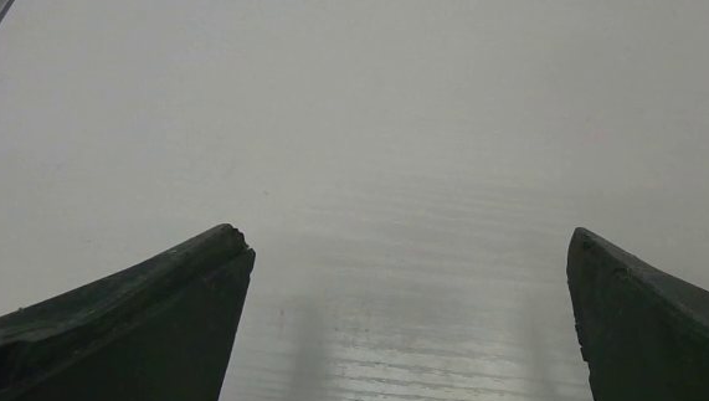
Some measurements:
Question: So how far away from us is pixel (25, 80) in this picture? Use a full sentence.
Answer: The camera sees pixel (25, 80) at a depth of 25.9 centimetres.

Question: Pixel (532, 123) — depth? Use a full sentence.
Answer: The depth of pixel (532, 123) is 21.3 centimetres.

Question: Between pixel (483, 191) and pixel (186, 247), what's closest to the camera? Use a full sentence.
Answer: Comparing how far pixel (483, 191) and pixel (186, 247) are from the camera, the nearer is pixel (186, 247).

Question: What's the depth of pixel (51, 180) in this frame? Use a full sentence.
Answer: From where the picture was taken, pixel (51, 180) is about 23.1 centimetres away.

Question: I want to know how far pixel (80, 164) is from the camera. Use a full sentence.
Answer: Seen from the camera, pixel (80, 164) lies at a depth of 23.3 centimetres.

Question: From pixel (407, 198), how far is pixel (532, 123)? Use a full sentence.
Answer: In the real scene, pixel (407, 198) and pixel (532, 123) are separated by 6.1 centimetres, point to point.

